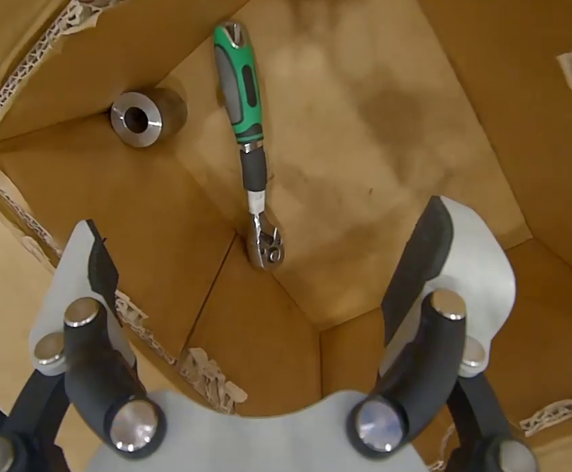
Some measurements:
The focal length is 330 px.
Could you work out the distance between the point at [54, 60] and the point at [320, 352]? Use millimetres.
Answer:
317 millimetres
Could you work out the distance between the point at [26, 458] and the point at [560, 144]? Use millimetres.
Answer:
235 millimetres
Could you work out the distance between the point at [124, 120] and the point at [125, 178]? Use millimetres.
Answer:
42 millimetres
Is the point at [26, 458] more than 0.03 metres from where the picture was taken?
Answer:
Yes
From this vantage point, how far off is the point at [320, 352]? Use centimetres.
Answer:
34.3 centimetres
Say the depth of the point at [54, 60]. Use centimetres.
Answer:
12.1 centimetres
